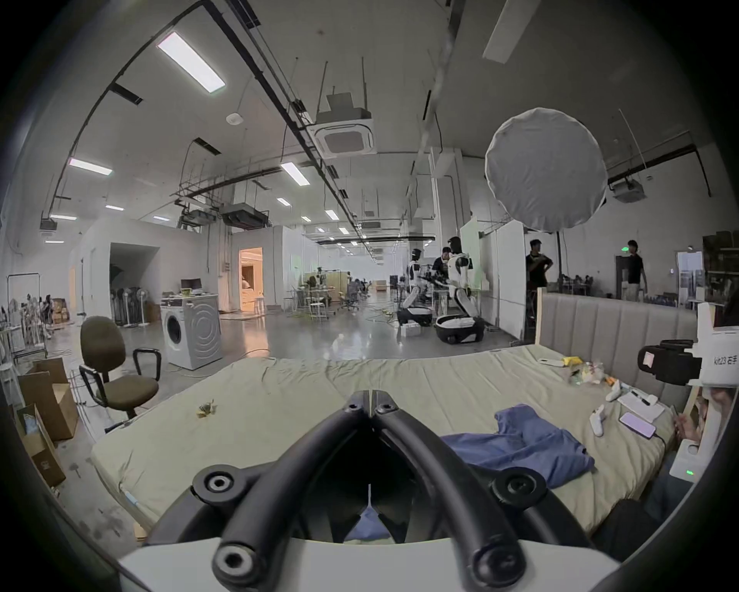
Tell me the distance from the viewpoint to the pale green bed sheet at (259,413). Along the camera's viewing axis, the pale green bed sheet at (259,413) is 0.65 meters out.
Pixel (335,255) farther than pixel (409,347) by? The distance from the camera to pixel (335,255) exceeds that to pixel (409,347) by 4.92 meters.
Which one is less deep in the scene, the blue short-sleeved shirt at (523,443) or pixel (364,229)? Between pixel (364,229) and the blue short-sleeved shirt at (523,443), the nearer to the camera turns out to be the blue short-sleeved shirt at (523,443).
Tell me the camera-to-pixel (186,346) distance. The camera sees pixel (186,346) at a depth of 1.86 meters.
